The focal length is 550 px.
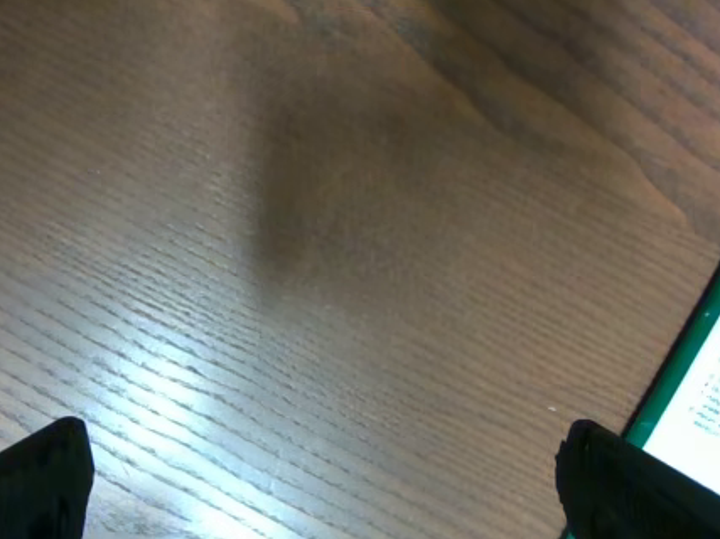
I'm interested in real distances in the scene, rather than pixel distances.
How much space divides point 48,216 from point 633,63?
217 mm

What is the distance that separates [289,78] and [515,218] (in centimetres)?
9.5

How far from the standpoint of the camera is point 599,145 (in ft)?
0.667

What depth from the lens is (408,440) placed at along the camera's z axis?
208 mm

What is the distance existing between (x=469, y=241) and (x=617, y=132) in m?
0.067

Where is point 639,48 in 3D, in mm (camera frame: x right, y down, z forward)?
(100, -80, 201)

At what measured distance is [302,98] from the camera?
19.1cm

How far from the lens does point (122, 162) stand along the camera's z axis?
0.187 m

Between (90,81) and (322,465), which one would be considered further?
(322,465)

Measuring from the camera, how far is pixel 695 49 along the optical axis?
20.3 cm

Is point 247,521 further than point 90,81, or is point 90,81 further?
point 247,521

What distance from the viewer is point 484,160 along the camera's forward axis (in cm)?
20.0

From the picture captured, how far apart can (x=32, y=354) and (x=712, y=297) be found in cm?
24.9

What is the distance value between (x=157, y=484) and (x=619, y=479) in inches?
6.80

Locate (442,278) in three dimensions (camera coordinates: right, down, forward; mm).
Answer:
(30, 3, 203)

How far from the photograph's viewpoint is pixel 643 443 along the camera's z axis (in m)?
0.208

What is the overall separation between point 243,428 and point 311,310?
5.1 centimetres

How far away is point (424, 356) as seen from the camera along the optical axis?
0.673ft

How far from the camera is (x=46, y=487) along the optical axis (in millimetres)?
81

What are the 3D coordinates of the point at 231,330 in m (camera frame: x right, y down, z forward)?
(-0.047, 0.022, 0.197)
